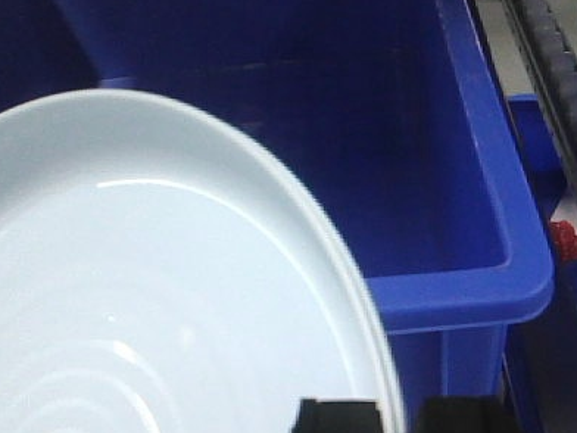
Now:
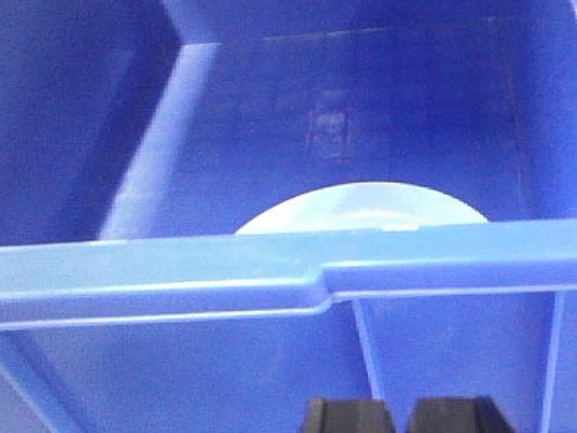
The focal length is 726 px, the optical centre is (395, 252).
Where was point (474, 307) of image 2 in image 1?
hidden
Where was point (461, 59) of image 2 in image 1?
[369, 89]
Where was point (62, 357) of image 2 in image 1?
hidden
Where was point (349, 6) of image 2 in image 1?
[262, 39]
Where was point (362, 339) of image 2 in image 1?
hidden
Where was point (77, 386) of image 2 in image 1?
hidden
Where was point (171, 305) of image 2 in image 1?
hidden
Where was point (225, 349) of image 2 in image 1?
hidden
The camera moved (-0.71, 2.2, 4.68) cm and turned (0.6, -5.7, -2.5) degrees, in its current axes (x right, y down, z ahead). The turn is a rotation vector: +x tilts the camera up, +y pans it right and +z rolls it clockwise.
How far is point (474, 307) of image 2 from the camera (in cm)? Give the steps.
Match in image 1: hidden, so can't triangulate
Depth ≈ 24.7 cm
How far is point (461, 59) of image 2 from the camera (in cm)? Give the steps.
Match in image 1: (369, 89)
Lens distortion: small
Corrected for the turn = (369, 89) rotated by (-0.6, 5.7, 2.5) degrees = (448, 97)
Shift in y = 97 - 59 = 38 px
Pixels from centre = 97 - 252 = -155 px
Depth = (focal length × move down - pixels from centre × move ahead) / shift = (726 × 2.2 - (-155) × 4.68) / 38 = (1597.2 - (-725.4)) / 38 = 2322.6 / 38 = 61.1 cm
